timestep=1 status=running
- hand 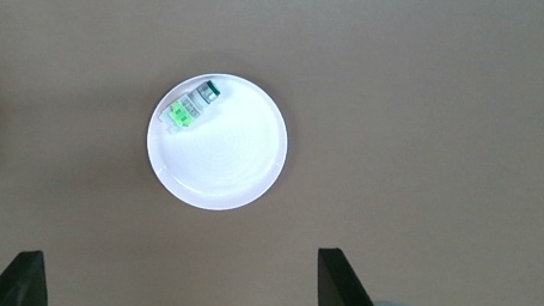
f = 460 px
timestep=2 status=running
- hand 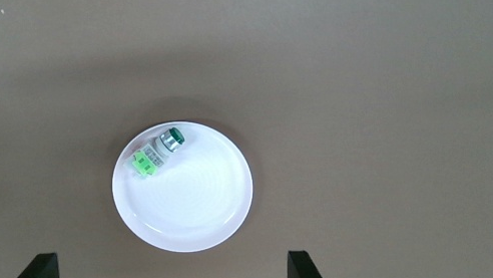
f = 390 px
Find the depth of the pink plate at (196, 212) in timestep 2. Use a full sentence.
Relative to the camera, the pink plate at (196, 212) in timestep 2 sits at a depth of 52.8 centimeters.
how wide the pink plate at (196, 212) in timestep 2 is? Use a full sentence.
Width-wise, the pink plate at (196, 212) in timestep 2 comes in at 18.6 centimeters.
